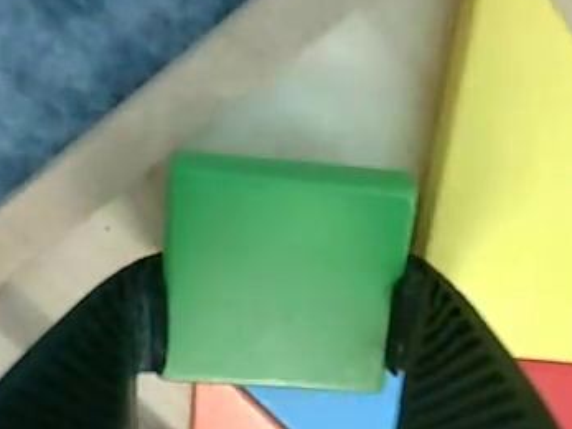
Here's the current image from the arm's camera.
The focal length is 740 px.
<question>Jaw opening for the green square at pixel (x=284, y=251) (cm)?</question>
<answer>3.4</answer>
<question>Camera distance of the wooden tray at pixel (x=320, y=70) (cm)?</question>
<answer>11.5</answer>
